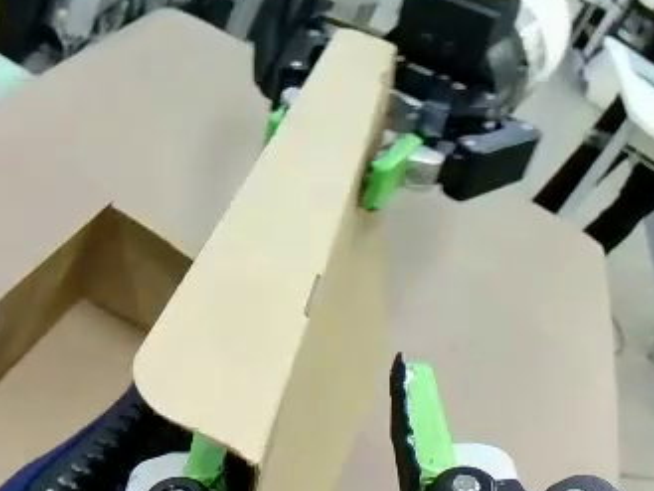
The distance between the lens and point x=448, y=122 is 0.341 metres.
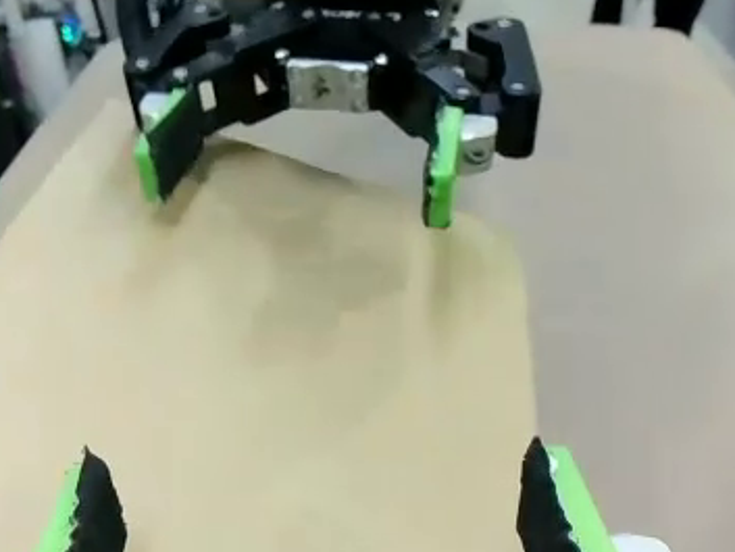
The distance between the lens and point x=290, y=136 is 0.560 metres.
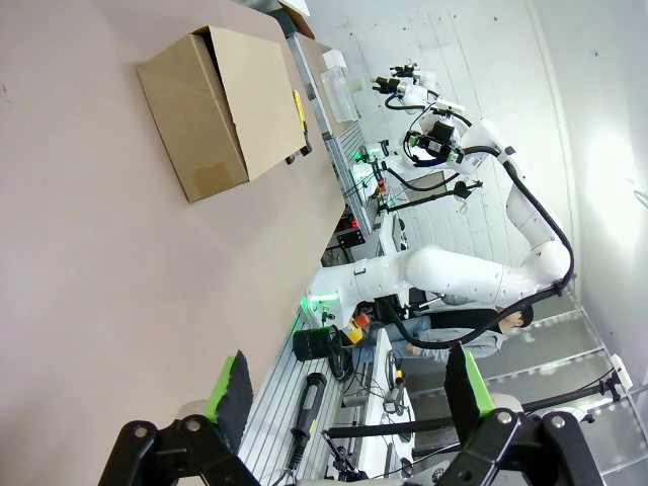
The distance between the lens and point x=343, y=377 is 1.117 metres.
